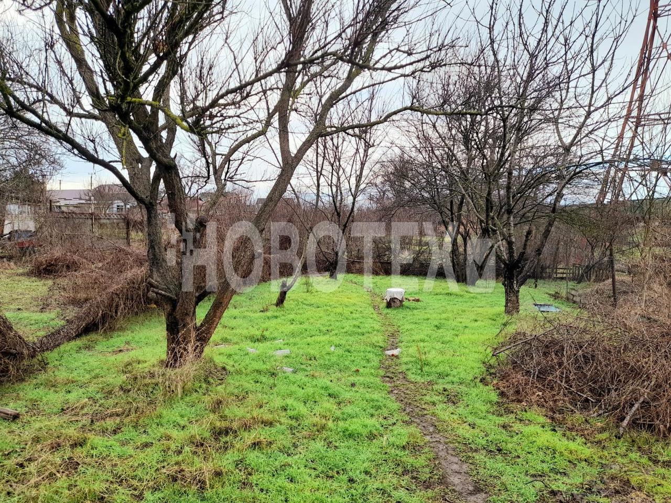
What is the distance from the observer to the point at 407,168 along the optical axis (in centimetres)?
1152

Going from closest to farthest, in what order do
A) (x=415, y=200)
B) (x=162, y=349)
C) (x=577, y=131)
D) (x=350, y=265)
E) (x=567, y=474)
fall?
1. (x=567, y=474)
2. (x=162, y=349)
3. (x=577, y=131)
4. (x=415, y=200)
5. (x=350, y=265)

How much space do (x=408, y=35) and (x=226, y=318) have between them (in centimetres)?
636

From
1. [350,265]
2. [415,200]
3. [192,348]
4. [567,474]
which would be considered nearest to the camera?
[567,474]

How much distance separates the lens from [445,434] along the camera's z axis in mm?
3637

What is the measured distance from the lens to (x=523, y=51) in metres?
7.70

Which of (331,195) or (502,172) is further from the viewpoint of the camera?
(331,195)

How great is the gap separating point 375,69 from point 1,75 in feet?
10.8

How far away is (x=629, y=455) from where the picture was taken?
3260 millimetres

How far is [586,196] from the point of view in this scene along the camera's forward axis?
9.52 meters

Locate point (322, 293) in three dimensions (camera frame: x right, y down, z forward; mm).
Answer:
(-388, 1226, 10688)

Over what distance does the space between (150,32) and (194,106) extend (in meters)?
0.90

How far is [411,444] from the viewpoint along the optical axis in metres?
3.45

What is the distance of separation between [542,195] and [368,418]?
30.5ft

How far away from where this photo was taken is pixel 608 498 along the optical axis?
2.75m

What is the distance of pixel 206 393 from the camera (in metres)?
4.33

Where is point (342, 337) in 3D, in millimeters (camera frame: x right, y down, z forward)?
(131, 1581, 6785)

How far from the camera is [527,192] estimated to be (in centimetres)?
881

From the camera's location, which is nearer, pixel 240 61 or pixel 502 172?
pixel 240 61

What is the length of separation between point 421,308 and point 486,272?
6742mm

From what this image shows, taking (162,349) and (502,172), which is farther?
(502,172)

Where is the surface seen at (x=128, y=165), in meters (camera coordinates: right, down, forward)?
(-2.45, -1.02, 4.34)

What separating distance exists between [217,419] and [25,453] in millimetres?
1503
